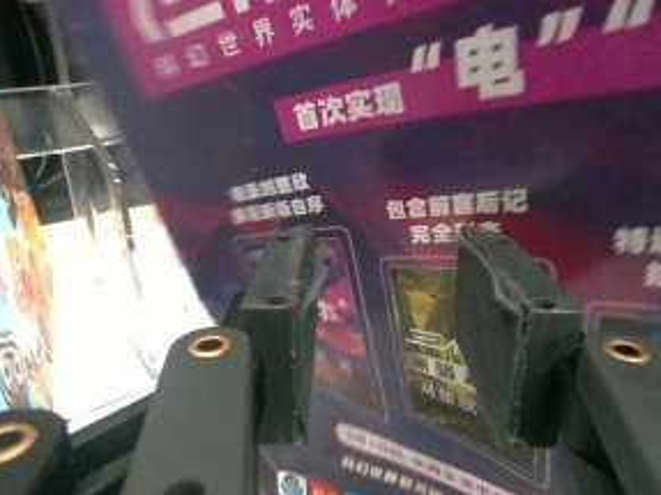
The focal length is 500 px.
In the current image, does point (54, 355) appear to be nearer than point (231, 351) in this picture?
No

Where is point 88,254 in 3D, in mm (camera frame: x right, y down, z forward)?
(-170, 5, 353)

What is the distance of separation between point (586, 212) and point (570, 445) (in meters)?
0.059

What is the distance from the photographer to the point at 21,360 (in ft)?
0.700

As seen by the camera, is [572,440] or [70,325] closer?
[572,440]

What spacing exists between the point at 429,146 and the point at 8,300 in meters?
0.190

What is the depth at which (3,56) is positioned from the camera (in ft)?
4.187

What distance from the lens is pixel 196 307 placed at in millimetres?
321

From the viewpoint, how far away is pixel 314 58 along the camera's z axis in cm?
12.8

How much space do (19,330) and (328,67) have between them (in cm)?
18.5

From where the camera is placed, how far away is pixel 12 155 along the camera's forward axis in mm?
291

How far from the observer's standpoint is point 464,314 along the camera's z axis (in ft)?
0.343

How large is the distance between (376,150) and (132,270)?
0.504ft

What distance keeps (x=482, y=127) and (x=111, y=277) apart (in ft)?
0.962

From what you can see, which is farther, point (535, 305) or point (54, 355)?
point (54, 355)

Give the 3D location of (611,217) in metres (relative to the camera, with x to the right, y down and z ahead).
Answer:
(0.063, -0.007, 0.110)

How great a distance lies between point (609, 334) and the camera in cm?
7.2

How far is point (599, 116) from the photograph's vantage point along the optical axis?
10.3cm

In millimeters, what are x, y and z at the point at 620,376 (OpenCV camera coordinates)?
(37, 16, 63)

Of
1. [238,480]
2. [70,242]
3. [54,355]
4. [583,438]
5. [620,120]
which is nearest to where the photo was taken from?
[238,480]

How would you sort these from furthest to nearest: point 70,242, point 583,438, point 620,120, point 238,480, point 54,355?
point 70,242
point 54,355
point 620,120
point 583,438
point 238,480

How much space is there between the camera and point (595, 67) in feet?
0.328

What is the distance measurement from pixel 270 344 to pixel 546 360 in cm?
4.1
